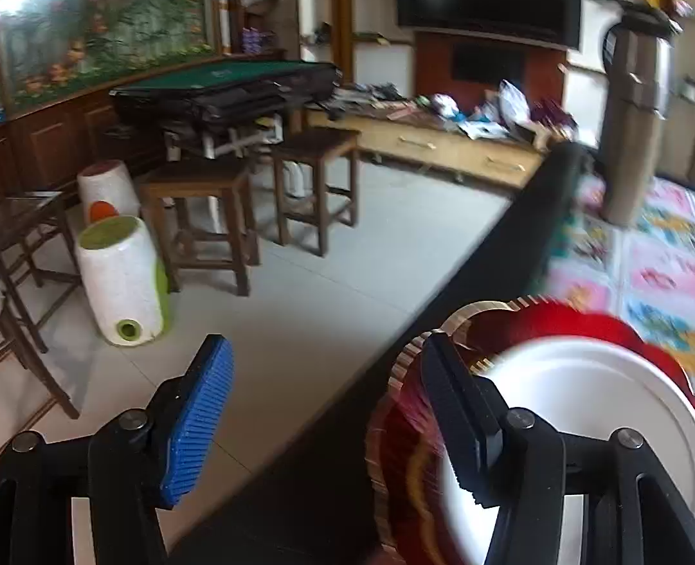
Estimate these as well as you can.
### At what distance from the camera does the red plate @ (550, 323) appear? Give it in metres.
0.214 metres.

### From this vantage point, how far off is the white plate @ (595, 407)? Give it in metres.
0.170 metres.

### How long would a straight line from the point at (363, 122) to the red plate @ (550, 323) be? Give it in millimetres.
2503 millimetres.

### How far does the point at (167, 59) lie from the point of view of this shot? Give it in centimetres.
243.9 centimetres.

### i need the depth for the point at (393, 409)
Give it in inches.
6.7 inches.

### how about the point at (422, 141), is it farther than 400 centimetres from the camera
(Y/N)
N.

